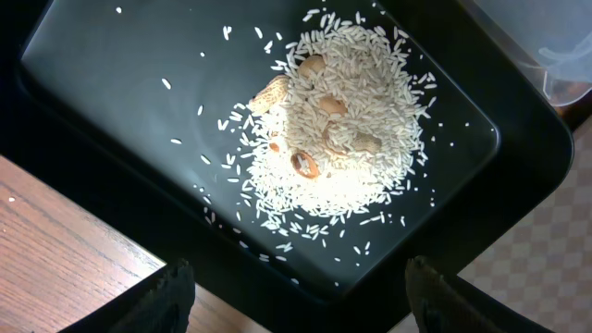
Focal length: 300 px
Align with the black tray @ 80,77: left or right? Return JSON. -> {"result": "left"}
What vertical offset, in the gripper frame, lies between the black tray @ 80,77 and the gripper's approach axis in centimetres? Return JSON. Use signs: + is up. -> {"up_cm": 4}
Still short of the black tray @ 80,77 after the jaws advance 5 cm straight ahead? Return JSON. -> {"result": true}
